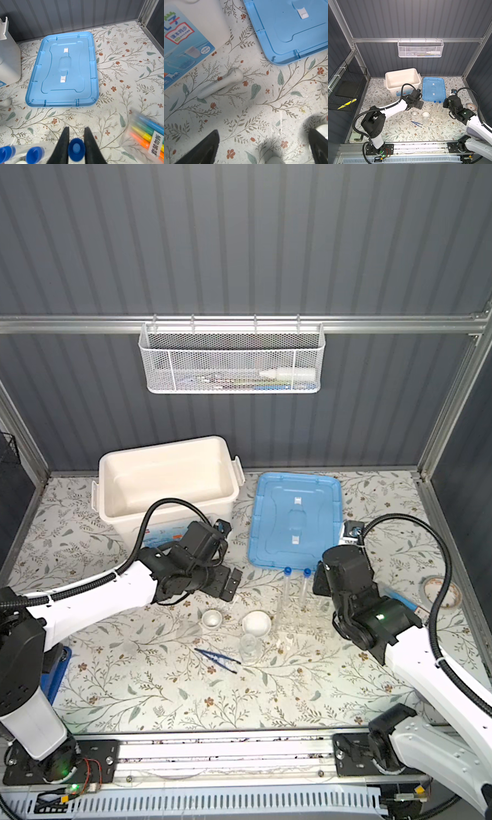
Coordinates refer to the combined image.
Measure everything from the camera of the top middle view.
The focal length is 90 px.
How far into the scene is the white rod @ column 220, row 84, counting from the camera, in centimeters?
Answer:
Around 19.6 cm.
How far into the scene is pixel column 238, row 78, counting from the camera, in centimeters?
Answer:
Around 18.5 cm.
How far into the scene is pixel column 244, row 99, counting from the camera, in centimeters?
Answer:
Around 19.7 cm.
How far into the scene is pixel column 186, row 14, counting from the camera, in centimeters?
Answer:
Around 12.4 cm.
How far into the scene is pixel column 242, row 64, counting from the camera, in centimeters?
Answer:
Around 20.9 cm.
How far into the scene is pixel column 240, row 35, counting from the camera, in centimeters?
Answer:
Around 22.1 cm.
